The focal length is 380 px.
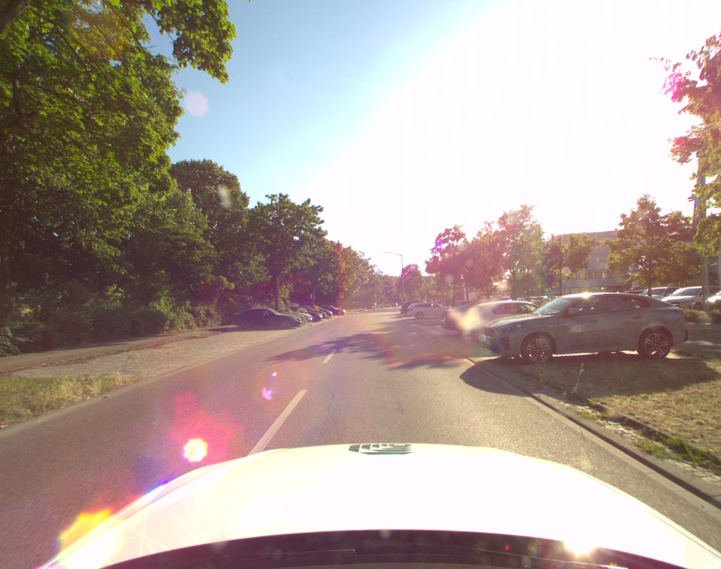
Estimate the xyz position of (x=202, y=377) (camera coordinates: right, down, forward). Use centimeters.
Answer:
(-355, 209, 868)

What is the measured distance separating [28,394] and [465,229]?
947 inches

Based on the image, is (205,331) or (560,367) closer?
(560,367)

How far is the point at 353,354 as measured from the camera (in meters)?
11.4

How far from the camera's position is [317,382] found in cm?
745

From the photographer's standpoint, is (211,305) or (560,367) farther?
(211,305)

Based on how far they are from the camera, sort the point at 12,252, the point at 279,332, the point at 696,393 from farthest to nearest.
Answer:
the point at 279,332, the point at 12,252, the point at 696,393

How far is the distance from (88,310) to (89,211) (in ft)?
17.0

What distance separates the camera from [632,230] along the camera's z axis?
65.3ft

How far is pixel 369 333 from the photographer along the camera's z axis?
19.9m

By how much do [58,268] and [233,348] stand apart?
1553 cm

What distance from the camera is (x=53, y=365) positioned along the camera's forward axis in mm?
11368

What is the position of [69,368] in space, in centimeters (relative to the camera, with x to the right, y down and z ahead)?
(-798, 231, 1075)

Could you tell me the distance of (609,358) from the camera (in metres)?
8.78

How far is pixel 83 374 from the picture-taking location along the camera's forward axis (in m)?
9.70

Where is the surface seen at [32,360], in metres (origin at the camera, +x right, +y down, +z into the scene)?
(-10.23, 2.36, 12.25)

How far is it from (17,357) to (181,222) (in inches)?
612

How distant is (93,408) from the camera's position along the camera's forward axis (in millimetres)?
6368

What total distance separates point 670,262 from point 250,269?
1151 inches

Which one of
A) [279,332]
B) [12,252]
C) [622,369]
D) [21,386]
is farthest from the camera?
[279,332]

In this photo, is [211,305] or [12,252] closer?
[12,252]

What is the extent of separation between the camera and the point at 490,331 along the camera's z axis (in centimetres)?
920

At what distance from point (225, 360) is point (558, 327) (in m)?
9.09
